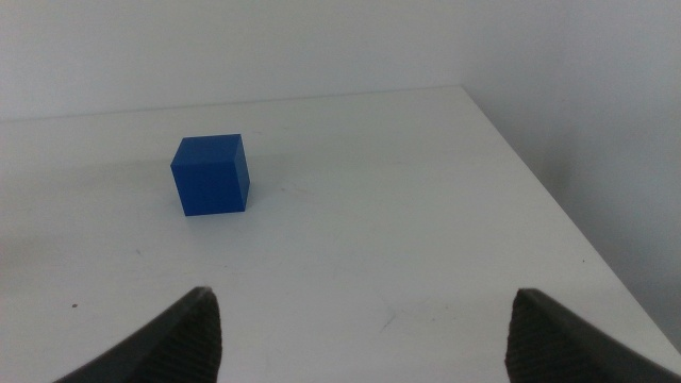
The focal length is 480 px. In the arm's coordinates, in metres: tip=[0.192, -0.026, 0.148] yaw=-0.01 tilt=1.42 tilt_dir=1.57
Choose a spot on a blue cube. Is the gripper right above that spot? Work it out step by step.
Blue cube: pixel (211, 175)
Spot straight below the gripper: below the image
Error right in the image ≈ -0.118 m
Error up in the image ≈ 0.259 m
Image right, in the arm's axes = (cos(yaw), sin(yaw)) = (cos(-0.01), sin(-0.01)) = (1.000, -0.010)
Image up, in the arm's axes = (-sin(yaw), cos(yaw)) = (0.010, 1.000)
Move = error right · image right + error up · image up = -0.118 · (1.000, -0.010) + 0.259 · (0.010, 1.000) = (-0.115, 0.260) m
New position = tip + move = (0.192, -0.026) + (-0.115, 0.260) = (0.077, 0.234) m
Length of the move = √((-0.115)² + 0.260²) = 0.284 m
Lined up (within 0.02 m)? 0.284 ≥ 0.02, so no
